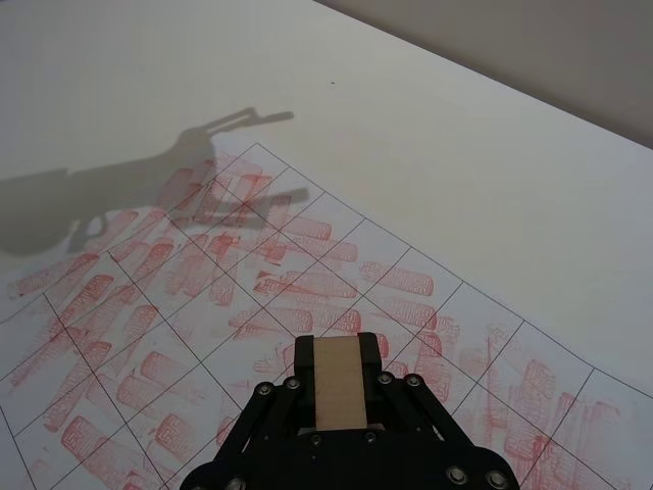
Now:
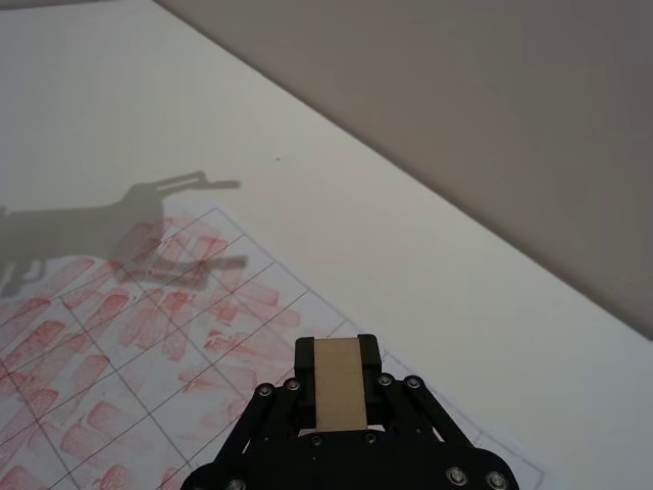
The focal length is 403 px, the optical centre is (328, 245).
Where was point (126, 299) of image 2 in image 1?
[171, 247]
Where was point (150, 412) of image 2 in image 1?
[201, 361]
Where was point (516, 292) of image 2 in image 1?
[631, 197]
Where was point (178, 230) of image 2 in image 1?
[218, 171]
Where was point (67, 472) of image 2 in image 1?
[124, 422]
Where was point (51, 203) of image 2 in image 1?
[95, 162]
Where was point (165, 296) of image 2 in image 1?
[210, 241]
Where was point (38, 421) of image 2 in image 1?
[94, 372]
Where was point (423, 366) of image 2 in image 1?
[512, 295]
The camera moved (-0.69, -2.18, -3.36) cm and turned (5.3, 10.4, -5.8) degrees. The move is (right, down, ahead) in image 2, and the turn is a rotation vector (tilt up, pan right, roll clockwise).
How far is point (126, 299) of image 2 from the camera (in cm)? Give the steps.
Match in image 1: (171, 247)
Lens distortion: small
With the camera's turn undone = (171, 247) rotated by (-5.3, -10.4, 5.8) degrees = (77, 265)
Parallax in x = 77 - 126 = -49 px
Pixels from centre = 77 - 328 = -251 px
Depth = (focal length · move right - pixels from centre · move ahead) / parallax = (403 · (-0.69) - (-251) · (-3.36)) / (-49) = (-278.07 - 843.36) / (-49) = -1121.43 / (-49) = 22.9 cm
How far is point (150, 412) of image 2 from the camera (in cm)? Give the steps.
Match in image 1: (201, 361)
Lens distortion: small
With the camera's turn undone = (201, 361) rotated by (-5.3, -10.4, 5.8) degrees = (94, 395)
Parallax in x = 94 - 150 = -56 px
Pixels from centre = 94 - 328 = -234 px
Depth = (focal length · move right - pixels from centre · move ahead) / parallax = (403 · (-0.69) - (-234) · (-3.36)) / (-56) = (-278.07 - 786.24) / (-56) = -1064.31 / (-56) = 19.0 cm
